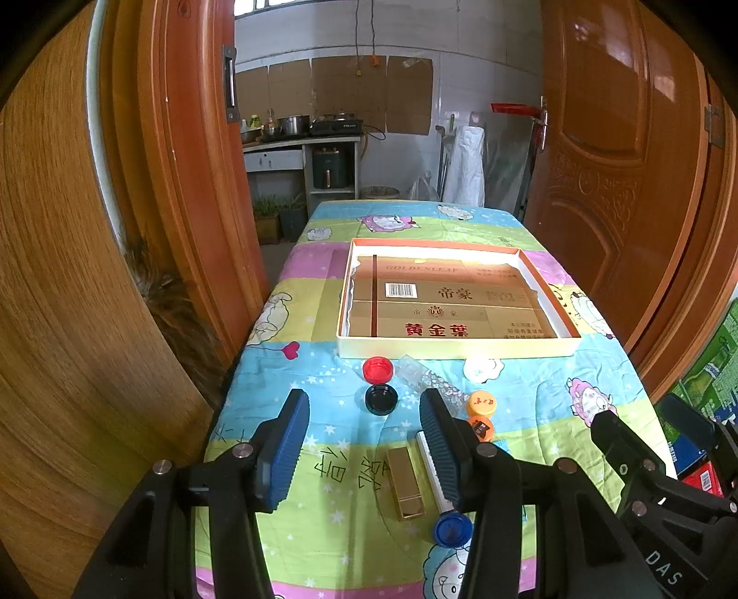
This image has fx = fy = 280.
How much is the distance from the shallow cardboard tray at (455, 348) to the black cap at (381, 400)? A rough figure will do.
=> About 10 centimetres.
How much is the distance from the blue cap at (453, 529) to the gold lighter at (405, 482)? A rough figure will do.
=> About 6 centimetres.
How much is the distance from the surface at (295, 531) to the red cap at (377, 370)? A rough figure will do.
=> About 17 centimetres.
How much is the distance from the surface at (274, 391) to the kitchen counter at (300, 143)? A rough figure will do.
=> About 165 centimetres.
